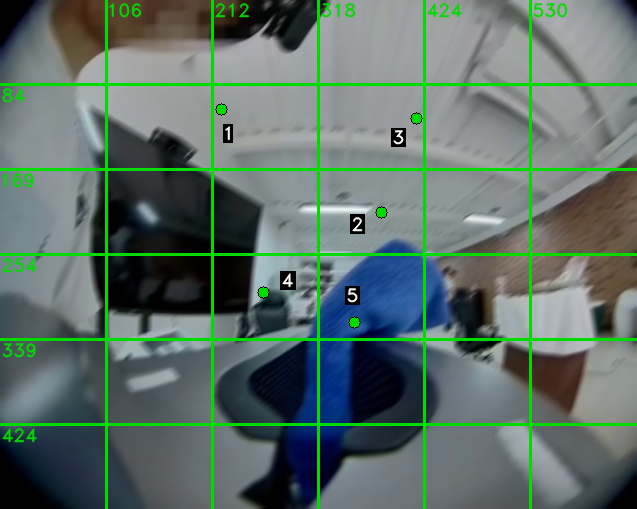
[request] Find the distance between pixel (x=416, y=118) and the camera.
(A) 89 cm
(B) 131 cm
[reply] B
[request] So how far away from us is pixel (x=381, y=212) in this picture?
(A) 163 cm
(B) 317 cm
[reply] B
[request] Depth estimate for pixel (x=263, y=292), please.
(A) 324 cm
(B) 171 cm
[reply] B
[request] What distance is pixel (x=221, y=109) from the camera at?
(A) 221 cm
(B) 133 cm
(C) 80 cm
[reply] B
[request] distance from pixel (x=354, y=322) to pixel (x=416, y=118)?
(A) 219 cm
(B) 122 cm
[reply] A
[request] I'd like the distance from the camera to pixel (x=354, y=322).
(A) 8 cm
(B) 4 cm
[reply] A
